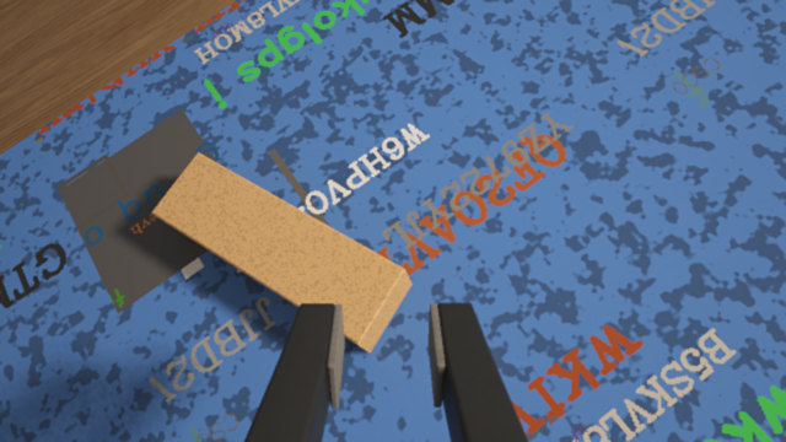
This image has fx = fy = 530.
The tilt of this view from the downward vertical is 22°.
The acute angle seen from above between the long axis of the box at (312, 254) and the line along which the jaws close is 32°.
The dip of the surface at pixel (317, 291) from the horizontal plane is 0°.
